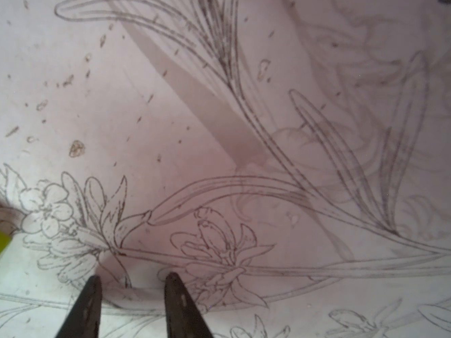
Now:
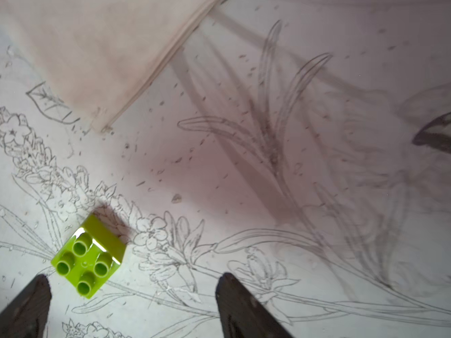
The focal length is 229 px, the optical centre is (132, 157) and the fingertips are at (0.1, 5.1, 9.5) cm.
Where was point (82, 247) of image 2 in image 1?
out of view
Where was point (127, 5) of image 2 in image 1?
out of view
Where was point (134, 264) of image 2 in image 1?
[30, 262]
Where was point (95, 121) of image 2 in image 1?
out of view
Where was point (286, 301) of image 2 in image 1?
[258, 277]
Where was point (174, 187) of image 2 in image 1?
[70, 130]
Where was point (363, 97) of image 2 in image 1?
out of view
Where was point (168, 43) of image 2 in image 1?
out of view
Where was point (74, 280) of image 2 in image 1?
out of view
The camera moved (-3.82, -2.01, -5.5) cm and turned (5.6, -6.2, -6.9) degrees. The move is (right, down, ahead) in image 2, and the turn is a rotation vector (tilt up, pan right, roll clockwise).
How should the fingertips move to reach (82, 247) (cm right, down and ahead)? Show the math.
Same point in image 1: out of view, so can't triangulate
Estimated depth ≈ 13.1 cm
Right of the camera ≈ -2.9 cm
Down from the camera ≈ 4.8 cm
Offset = (right, down, depth) − fingertips = (-2.9, 4.8, 13.1) − (0.1, 5.1, 9.5) = (-3.0, -0.3, 3.6) cm
If I closed now, would that point be between the fingertips? no
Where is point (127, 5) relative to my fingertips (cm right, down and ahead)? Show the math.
Same point in image 1: out of view, so can't triangulate
Estimated depth ≈ 12.4 cm
Right of the camera ≈ -0.3 cm
Down from the camera ≈ -7.7 cm
Offset = (right, down, depth) − fingertips = (-0.3, -7.7, 12.4) − (0.1, 5.1, 9.5) = (-0.4, -12.8, 2.9) cm
If I closed now, would that point be between the fingertips? no
